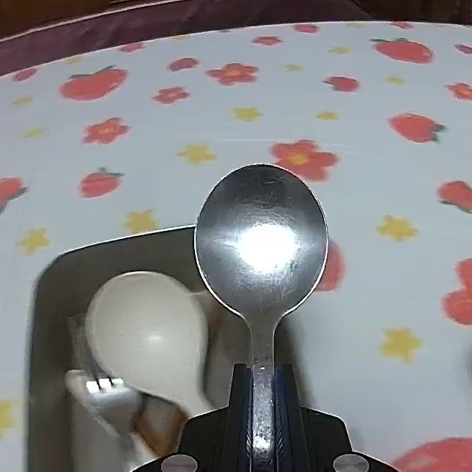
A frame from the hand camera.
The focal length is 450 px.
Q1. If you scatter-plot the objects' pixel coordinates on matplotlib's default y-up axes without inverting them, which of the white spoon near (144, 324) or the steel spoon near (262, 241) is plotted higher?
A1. The white spoon

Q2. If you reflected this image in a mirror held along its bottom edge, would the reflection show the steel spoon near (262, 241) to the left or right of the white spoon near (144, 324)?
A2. Right

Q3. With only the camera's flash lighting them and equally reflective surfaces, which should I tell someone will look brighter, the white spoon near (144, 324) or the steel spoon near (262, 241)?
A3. The steel spoon

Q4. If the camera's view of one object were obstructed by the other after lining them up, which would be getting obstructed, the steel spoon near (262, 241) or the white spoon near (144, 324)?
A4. The white spoon

